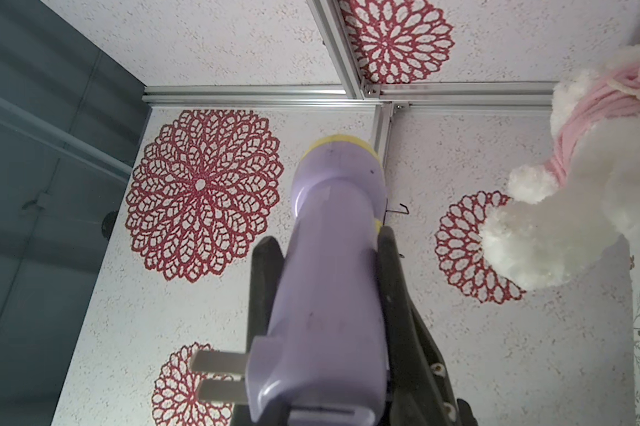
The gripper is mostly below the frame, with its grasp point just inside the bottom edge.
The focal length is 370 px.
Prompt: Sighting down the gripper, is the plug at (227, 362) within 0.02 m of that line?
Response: no

